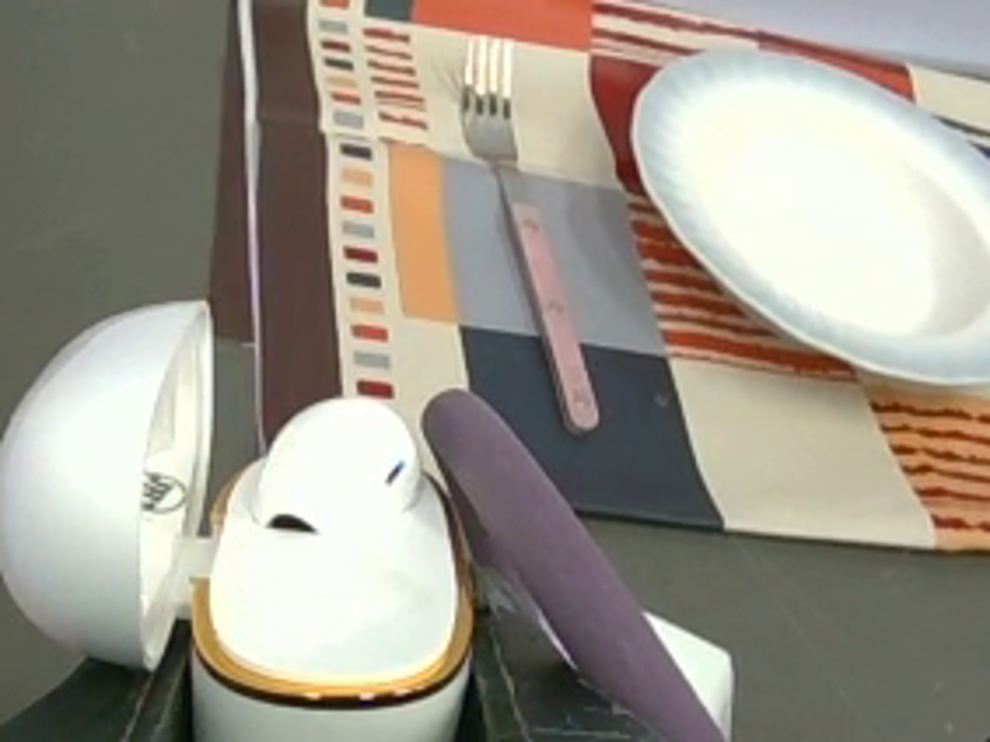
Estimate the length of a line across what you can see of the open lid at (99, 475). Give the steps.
Real size ≈ 3.1 cm
Endpoints: (72, 650), (126, 311)
Apparent size = √((126 - 72)² + (650 - 311)²) = 343 px
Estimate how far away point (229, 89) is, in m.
0.60
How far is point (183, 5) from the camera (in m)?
0.63
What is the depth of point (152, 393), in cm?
11.1
